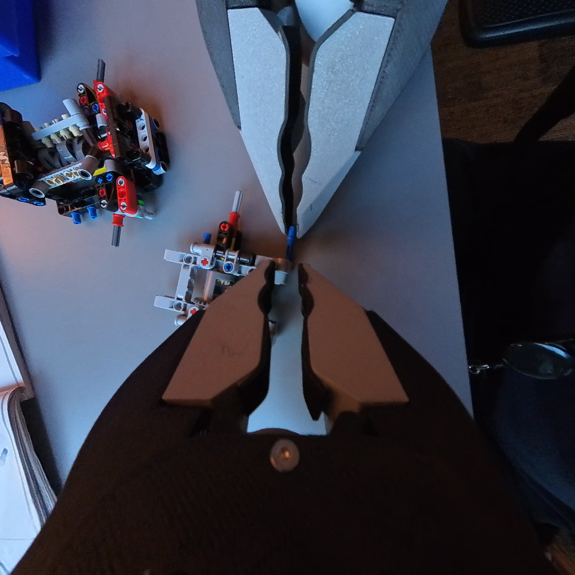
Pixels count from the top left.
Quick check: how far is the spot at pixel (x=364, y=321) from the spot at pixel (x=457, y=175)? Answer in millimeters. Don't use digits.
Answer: Two hundred fifty-seven millimetres
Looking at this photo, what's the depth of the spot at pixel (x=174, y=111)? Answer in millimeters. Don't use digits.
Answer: One hundred eighty-one millimetres
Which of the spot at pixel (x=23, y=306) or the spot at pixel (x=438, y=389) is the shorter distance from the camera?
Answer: The spot at pixel (x=438, y=389)
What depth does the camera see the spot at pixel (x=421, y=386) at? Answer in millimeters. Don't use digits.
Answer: Sixty-eight millimetres
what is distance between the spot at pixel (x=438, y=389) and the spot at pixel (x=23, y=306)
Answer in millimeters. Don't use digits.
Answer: Three hundred one millimetres
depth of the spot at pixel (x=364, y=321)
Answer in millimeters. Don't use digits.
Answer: Ninety millimetres
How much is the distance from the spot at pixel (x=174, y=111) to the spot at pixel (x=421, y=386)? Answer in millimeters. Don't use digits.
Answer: Two hundred thirty-two millimetres
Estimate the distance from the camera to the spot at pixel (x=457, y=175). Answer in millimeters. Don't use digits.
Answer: Two hundred fifty-three millimetres
